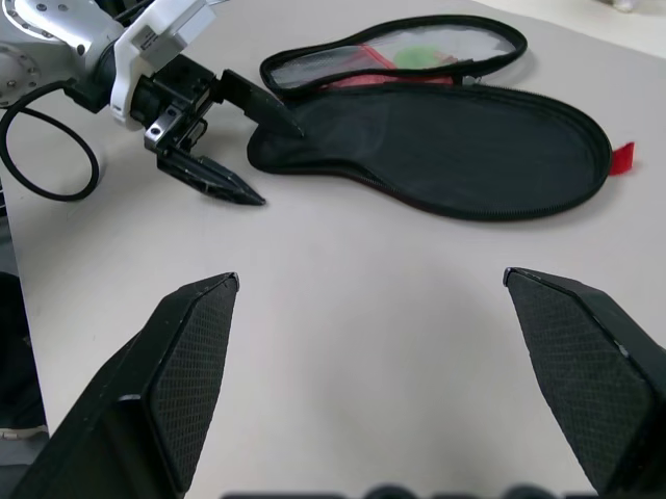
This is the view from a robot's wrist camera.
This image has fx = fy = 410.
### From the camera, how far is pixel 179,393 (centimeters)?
6.8 cm

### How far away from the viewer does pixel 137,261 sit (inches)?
10.5 in

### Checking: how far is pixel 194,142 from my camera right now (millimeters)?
309 mm

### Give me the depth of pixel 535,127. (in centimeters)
32.1 cm

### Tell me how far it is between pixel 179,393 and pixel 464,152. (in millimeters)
288 mm

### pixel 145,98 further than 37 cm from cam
nope

